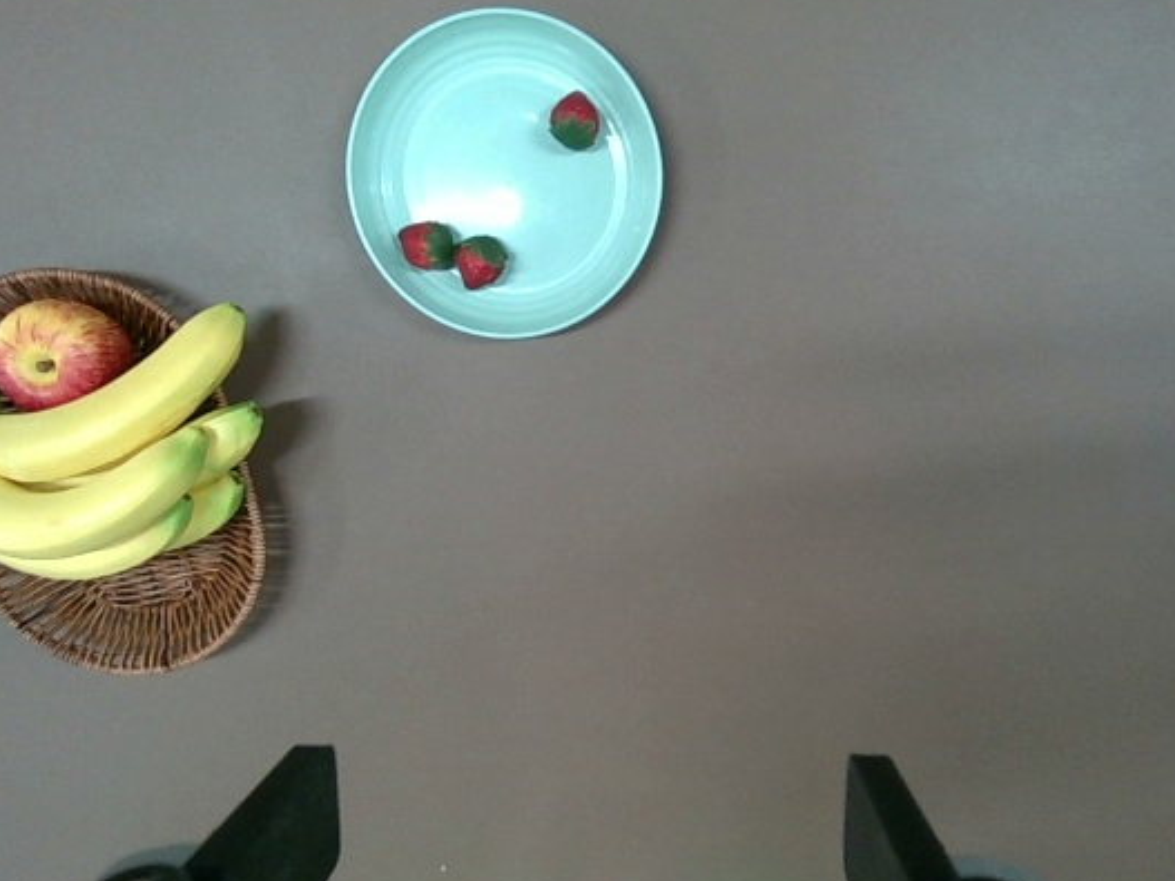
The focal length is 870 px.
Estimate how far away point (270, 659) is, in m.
0.639
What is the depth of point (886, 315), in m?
0.588
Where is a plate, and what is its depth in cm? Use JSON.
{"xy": [453, 148], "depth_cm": 55.4}
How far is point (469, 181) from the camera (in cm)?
55.9
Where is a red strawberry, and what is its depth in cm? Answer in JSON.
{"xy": [574, 119], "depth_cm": 52.9}
